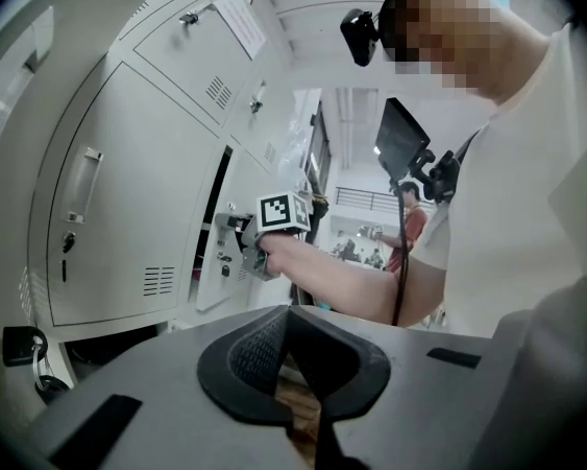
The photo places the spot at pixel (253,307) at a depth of 25.5 inches.
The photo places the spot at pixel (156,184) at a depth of 8.8 inches.
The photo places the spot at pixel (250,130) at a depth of 16.7 inches.
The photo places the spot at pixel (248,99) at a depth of 14.7 inches.
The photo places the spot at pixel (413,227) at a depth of 43.3 inches.
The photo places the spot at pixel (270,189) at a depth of 24.6 inches.
